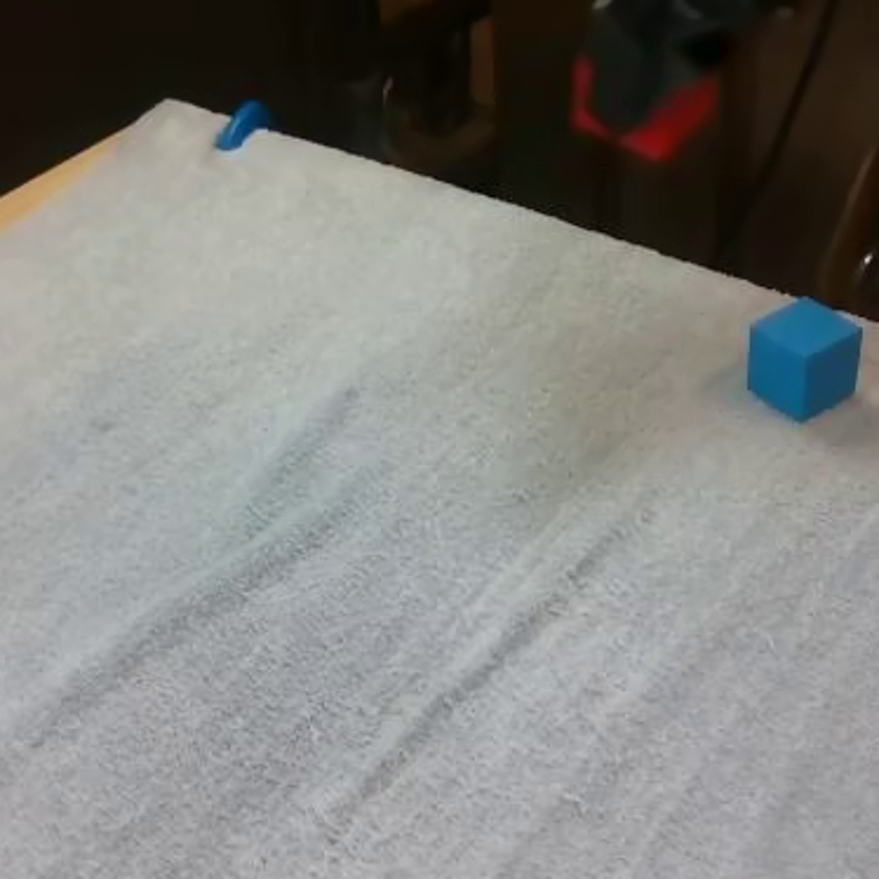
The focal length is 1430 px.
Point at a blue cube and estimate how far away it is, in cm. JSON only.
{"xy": [804, 346], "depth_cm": 69.9}
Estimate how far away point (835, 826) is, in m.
0.54
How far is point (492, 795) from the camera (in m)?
0.56
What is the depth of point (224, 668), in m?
0.61
